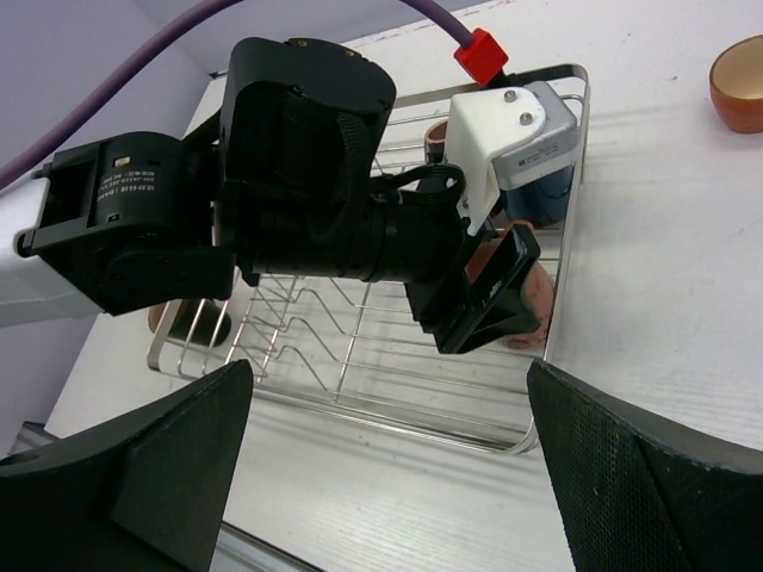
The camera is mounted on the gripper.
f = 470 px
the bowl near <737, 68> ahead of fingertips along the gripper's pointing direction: 28.5 cm
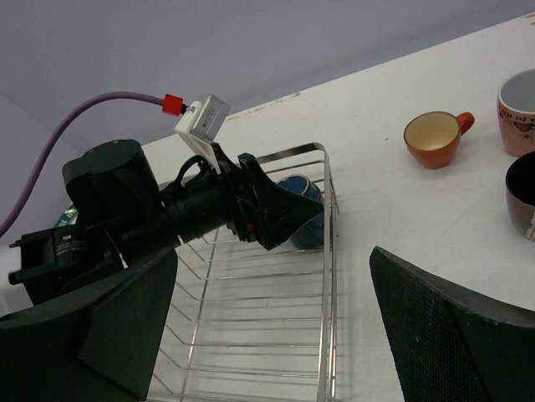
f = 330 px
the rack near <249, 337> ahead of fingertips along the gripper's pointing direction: 6.0 cm
